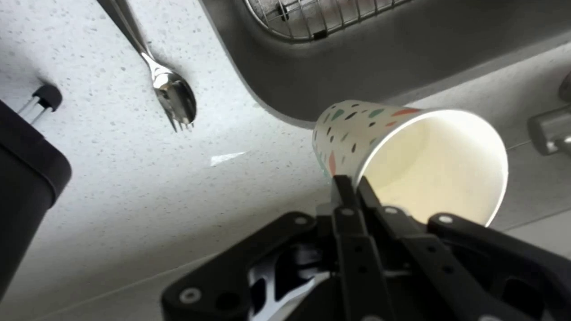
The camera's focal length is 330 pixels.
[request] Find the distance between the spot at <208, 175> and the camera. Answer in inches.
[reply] 15.0 in
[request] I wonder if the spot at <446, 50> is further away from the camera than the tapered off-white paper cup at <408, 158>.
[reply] Yep
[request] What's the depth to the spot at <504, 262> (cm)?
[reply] 10.1 cm
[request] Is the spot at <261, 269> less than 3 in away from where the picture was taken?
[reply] Nope
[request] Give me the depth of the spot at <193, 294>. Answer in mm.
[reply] 85 mm
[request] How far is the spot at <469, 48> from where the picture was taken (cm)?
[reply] 39.9 cm
